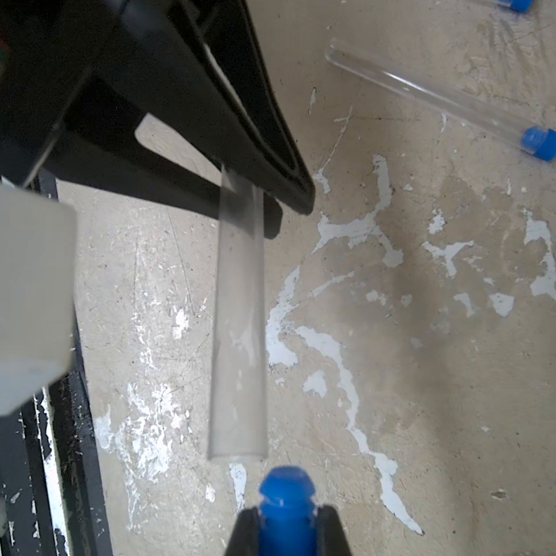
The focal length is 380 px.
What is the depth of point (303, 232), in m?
0.257
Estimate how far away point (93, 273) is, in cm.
26.6
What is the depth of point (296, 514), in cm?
8.6
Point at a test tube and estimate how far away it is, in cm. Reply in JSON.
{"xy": [524, 134], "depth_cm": 24.3}
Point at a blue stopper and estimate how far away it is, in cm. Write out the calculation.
Position in the image: (289, 535)
Edges: (260, 526), (314, 526)
Span in the image = 314 - 260 = 54 px
Physical span: about 1.2 cm
Depth = focal length * physical span / span in the image = 380 * 1.2 / 54 = 8.4 cm
